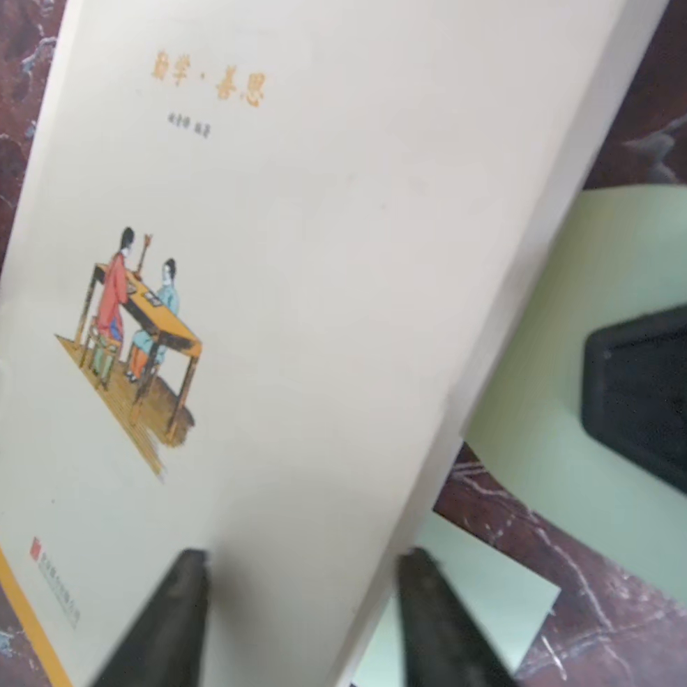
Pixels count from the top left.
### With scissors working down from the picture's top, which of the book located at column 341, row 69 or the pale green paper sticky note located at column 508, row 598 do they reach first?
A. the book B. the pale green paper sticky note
A.

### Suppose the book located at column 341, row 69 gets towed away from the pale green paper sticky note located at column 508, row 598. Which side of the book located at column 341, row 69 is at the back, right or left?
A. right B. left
A.

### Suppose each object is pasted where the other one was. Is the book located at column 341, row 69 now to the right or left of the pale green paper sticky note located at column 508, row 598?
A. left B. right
B.

